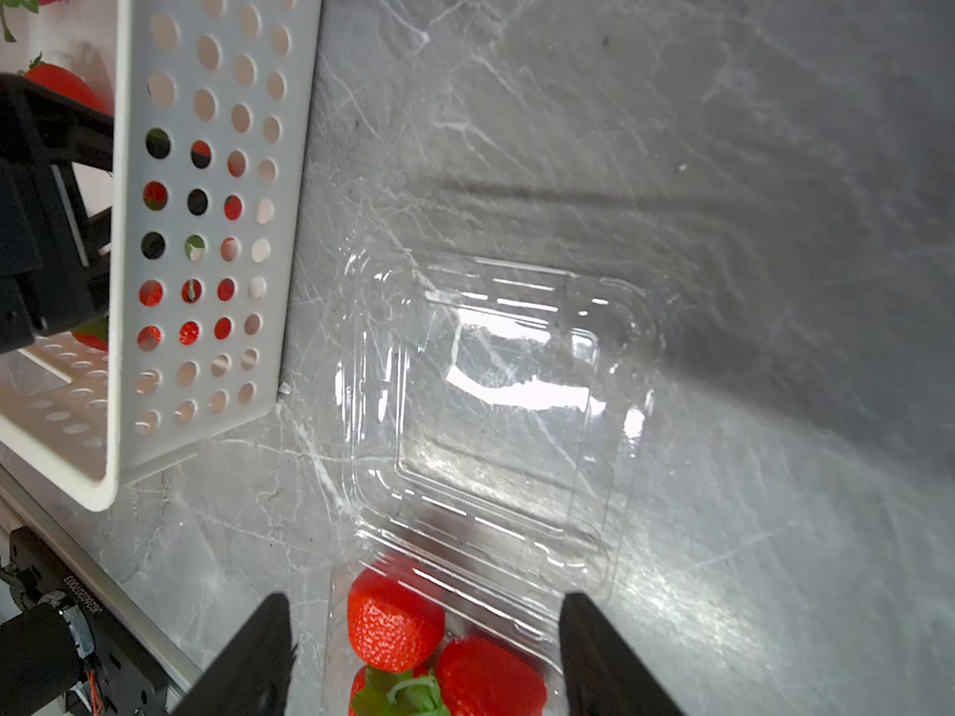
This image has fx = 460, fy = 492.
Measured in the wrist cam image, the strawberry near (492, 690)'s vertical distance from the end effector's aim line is 0.08 metres down.
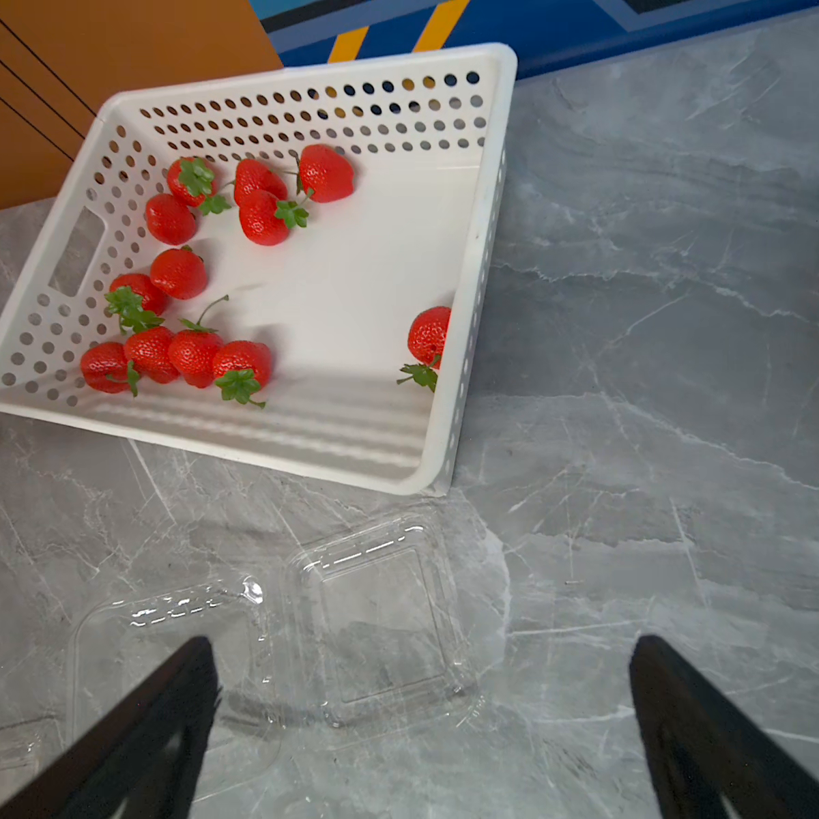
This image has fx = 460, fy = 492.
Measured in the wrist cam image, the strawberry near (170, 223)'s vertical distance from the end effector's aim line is 0.04 metres up.
